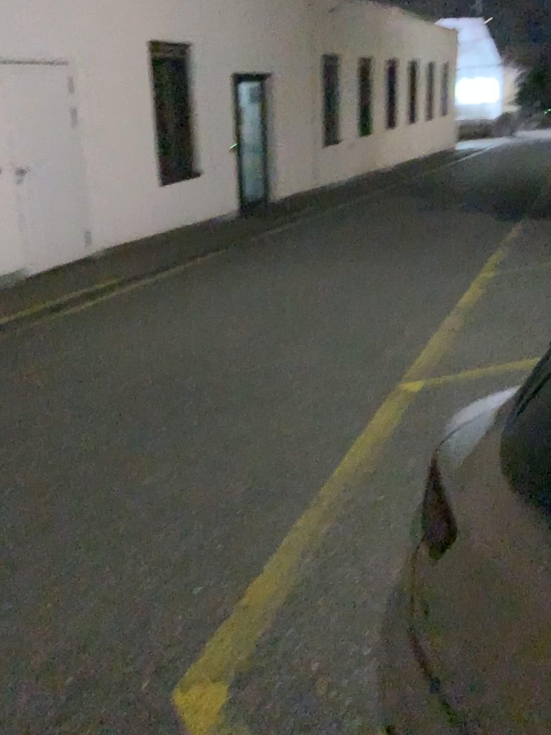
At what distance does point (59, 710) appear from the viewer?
2.22 metres

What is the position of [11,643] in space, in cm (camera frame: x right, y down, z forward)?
(-81, 85, 250)

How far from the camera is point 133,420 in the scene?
14.2 ft

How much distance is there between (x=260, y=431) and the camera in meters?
4.12

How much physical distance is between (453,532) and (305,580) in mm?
1663

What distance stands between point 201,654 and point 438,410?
2239 millimetres

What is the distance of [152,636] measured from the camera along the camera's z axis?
251 cm

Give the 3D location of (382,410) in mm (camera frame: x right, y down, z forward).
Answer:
(587, 231, 4350)

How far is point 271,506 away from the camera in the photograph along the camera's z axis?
130 inches

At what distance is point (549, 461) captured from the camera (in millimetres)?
1139

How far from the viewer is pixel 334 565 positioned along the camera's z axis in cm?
286

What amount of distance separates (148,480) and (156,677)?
1321mm

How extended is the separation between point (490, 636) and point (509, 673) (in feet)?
0.24

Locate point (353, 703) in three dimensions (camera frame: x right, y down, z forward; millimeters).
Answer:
(209, 900, 2185)

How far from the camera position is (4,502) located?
11.2 feet

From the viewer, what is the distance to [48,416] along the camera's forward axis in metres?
4.41
